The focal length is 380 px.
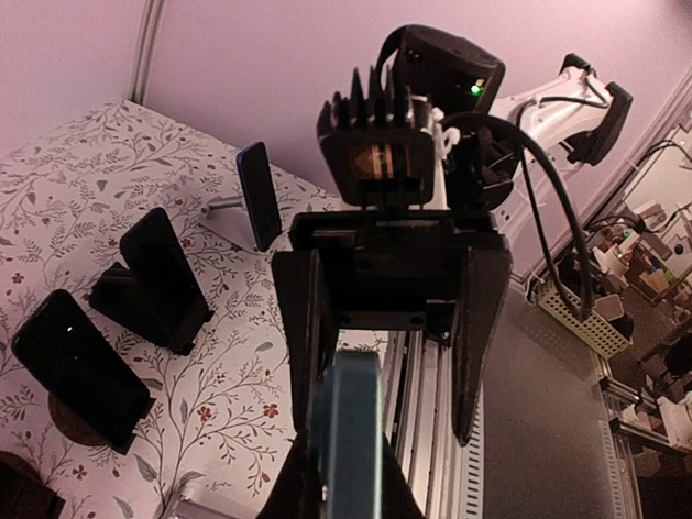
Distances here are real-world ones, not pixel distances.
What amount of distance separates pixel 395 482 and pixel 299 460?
2.2cm

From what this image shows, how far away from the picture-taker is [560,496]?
1.435 ft

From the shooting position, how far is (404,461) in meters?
0.401

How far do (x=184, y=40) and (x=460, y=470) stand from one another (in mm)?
919

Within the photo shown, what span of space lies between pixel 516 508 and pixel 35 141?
38.22 inches

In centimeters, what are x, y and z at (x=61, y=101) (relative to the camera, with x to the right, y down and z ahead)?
(-52.9, -29.3, 51.5)

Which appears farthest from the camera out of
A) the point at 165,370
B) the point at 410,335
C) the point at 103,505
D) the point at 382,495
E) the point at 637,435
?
the point at 637,435

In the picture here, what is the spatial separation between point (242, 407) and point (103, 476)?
6.59 inches

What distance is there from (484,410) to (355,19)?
69.3 centimetres

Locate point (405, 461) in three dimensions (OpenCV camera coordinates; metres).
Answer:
(0.072, 0.242, 0.402)

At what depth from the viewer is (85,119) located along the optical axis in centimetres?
59.0

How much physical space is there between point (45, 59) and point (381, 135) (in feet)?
2.207

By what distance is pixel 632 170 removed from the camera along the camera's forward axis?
1.960 ft

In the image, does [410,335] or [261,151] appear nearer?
[261,151]

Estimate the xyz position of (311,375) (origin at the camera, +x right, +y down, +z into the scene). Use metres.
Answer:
(-0.014, 0.047, 0.146)

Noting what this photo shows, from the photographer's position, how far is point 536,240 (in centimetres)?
76.8

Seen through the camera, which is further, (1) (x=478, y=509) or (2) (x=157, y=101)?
(2) (x=157, y=101)

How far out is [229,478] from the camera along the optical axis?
31.3 centimetres

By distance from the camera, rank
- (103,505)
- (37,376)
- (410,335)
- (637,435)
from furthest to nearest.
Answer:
(637,435) → (410,335) → (103,505) → (37,376)

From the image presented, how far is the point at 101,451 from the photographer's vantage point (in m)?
0.272

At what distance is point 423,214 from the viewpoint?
17.4 centimetres

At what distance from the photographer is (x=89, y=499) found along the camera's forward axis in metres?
0.235

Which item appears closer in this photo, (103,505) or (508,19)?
(103,505)
